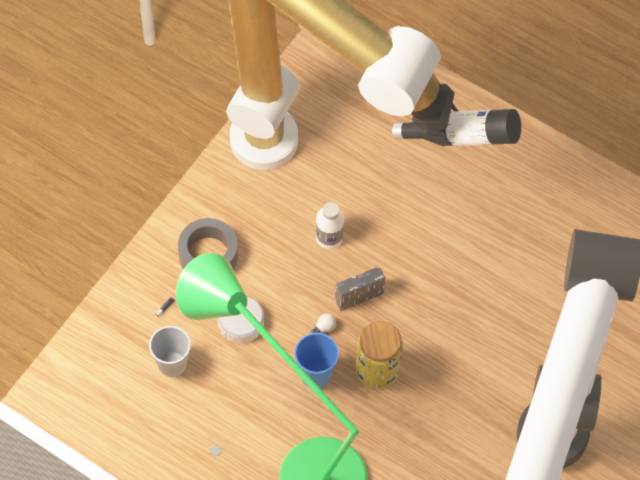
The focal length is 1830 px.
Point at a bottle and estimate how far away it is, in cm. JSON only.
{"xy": [330, 226], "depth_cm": 337.2}
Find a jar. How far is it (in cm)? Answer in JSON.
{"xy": [379, 354], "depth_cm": 320.3}
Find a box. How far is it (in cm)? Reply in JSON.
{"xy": [359, 288], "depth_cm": 333.2}
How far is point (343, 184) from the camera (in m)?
3.509
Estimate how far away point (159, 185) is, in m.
4.286
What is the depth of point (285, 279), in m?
3.414
